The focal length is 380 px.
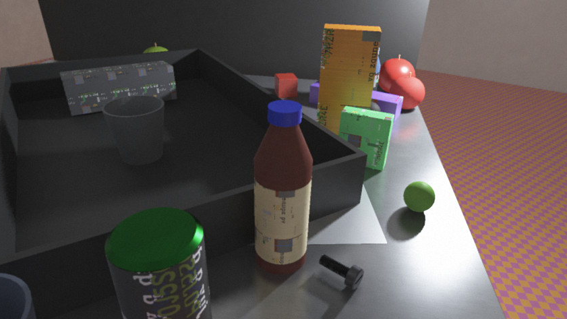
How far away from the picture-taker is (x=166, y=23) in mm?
984

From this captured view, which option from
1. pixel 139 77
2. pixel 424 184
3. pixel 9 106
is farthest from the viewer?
pixel 139 77

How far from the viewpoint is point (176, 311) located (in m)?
0.27

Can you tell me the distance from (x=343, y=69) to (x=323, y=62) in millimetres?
33

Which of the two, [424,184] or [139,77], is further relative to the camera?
[139,77]

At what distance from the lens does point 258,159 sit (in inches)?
13.60

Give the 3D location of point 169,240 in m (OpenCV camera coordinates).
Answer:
(-0.078, 0.055, 0.260)

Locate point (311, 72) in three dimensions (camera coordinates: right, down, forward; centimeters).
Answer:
(7.2, -22.7, 98.9)

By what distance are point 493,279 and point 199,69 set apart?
1174 millimetres

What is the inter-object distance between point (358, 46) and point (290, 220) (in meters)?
0.34

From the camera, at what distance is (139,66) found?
0.77 m

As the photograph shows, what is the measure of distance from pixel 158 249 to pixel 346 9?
0.81 metres

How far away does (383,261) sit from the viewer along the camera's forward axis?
41.6 cm

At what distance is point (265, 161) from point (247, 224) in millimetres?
108

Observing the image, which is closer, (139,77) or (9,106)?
(9,106)

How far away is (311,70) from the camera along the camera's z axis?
98.6 cm

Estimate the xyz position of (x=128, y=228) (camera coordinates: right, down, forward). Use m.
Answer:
(-0.110, 0.049, 0.269)

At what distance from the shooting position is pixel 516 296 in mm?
1226

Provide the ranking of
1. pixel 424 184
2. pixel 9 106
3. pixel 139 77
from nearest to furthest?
pixel 424 184, pixel 9 106, pixel 139 77

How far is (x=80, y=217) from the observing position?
0.46m

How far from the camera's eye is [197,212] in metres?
0.38

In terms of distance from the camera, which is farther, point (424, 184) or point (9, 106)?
point (9, 106)

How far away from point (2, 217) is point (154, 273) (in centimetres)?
26.0
